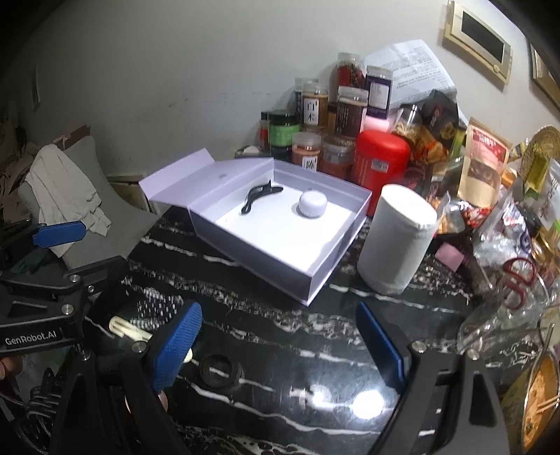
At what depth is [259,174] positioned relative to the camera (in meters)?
0.429

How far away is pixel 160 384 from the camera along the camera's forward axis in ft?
0.198

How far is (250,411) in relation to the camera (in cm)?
17.2

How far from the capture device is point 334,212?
1.305 feet

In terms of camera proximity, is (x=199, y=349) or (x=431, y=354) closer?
(x=431, y=354)

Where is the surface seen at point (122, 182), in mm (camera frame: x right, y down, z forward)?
(-776, -297, 846)

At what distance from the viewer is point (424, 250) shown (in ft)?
0.705

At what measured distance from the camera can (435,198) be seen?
0.337 meters

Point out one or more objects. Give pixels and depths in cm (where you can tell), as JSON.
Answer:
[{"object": "grey chair", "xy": [124, 224], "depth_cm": 78.9}, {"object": "white paper roll", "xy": [396, 242], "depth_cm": 21.8}, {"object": "black ring", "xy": [221, 375]}]

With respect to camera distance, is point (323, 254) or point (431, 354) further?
point (323, 254)

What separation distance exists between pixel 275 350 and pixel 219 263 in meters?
0.155

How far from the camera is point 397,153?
0.296 meters

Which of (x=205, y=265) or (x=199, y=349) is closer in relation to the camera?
(x=199, y=349)

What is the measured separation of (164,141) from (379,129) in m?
0.711

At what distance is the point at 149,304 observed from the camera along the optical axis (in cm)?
23.3

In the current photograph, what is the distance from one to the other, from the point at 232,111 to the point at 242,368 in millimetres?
627

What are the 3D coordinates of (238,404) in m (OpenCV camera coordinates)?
(-0.041, 0.171, 0.177)

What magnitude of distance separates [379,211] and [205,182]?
32.7 centimetres
